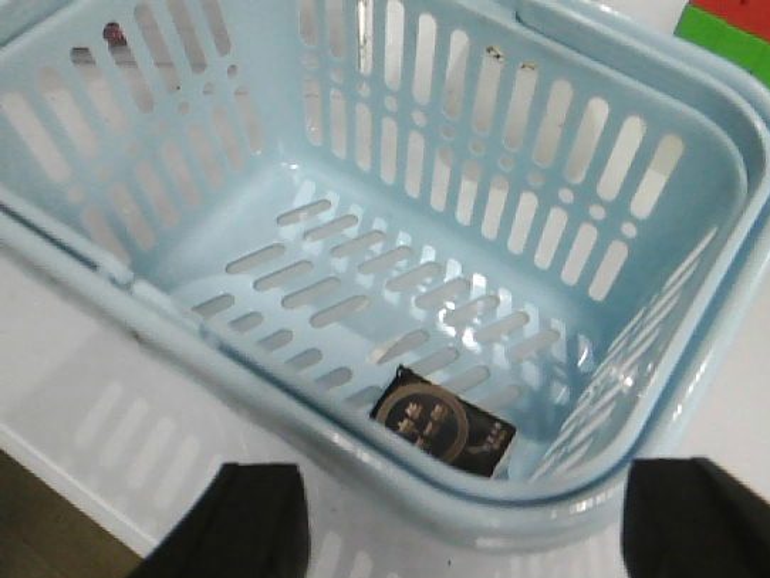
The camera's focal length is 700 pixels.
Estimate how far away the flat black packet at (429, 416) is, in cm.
36.8
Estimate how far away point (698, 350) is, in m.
0.225
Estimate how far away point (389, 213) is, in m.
0.464
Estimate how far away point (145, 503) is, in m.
0.370
